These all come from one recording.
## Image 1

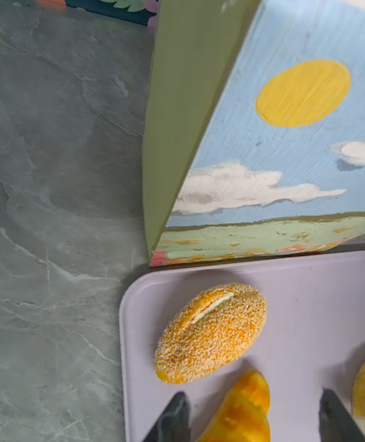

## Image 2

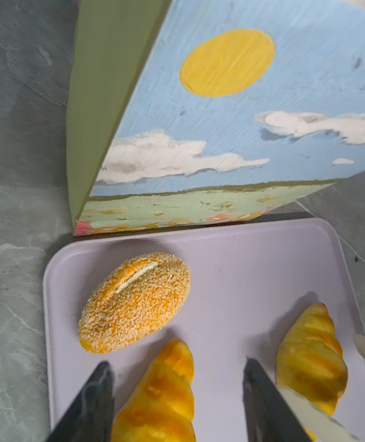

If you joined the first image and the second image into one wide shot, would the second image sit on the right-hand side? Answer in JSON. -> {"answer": "yes"}
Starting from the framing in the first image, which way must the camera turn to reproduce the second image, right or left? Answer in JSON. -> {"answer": "right"}
